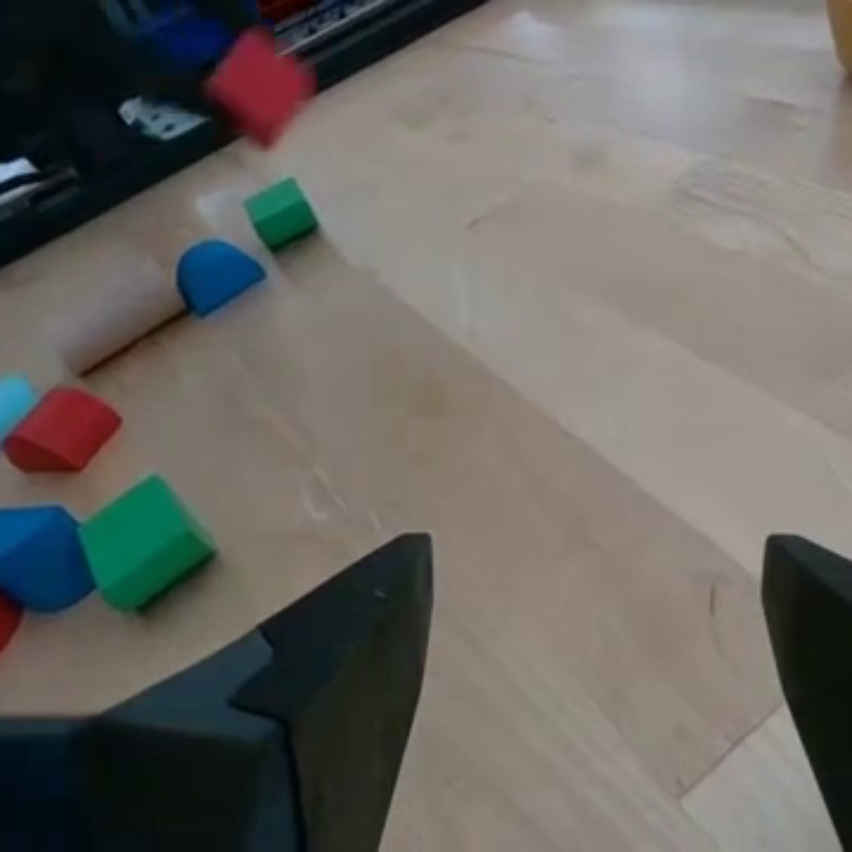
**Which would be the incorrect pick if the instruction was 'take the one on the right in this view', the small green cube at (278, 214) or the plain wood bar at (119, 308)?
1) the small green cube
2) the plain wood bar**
2) the plain wood bar

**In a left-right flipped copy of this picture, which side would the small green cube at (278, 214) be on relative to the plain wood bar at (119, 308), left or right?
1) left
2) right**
1) left

